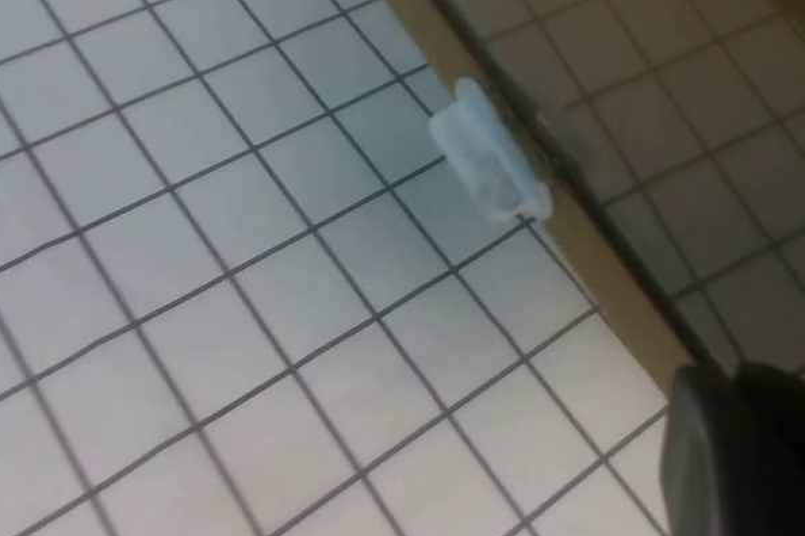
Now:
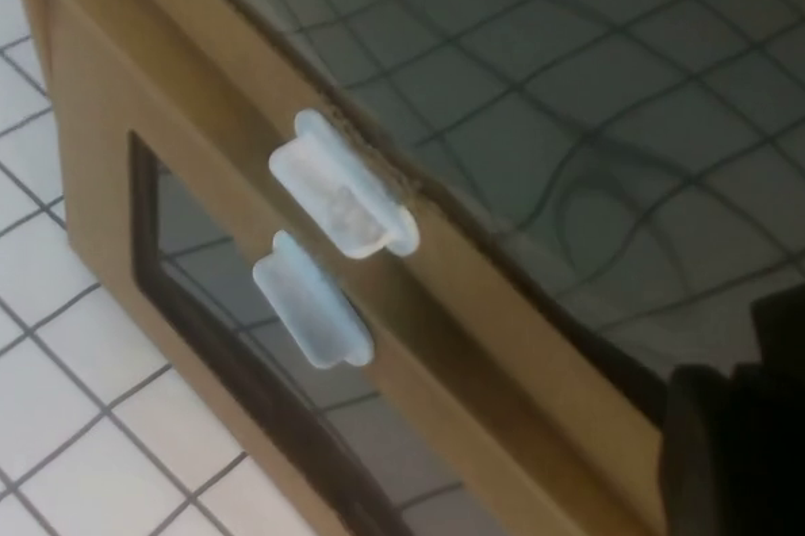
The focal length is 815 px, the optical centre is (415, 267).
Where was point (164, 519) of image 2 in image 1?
[496, 240]
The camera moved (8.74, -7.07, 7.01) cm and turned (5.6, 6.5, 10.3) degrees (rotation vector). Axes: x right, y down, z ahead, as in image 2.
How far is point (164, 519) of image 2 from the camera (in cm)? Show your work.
Match in image 1: (496, 240)
Lens distortion: small
Corrected for the turn = (496, 240) rotated by (-5.6, -6.5, -10.3) degrees = (405, 314)
Disparity in x = 405 - 164 = 241 px
Pixels from centre = 405 - 415 = -10 px
Depth = (focal length * move right - pixels from centre * move ahead) / disparity = (815 * 8.74 - (-10) * 7.01) / 241 = (7123.1 - (-70.1)) / 241 = 7193.2 / 241 = 29.8 cm
